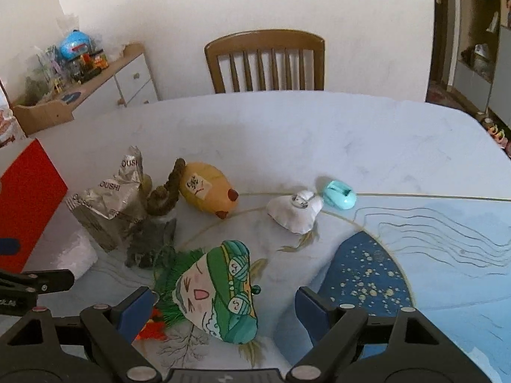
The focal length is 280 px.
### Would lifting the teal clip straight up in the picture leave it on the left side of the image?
no

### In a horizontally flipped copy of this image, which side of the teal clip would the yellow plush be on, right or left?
right

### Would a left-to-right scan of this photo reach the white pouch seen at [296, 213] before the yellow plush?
no

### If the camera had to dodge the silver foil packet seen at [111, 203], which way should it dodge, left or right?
right

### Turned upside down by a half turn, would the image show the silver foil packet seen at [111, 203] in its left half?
no

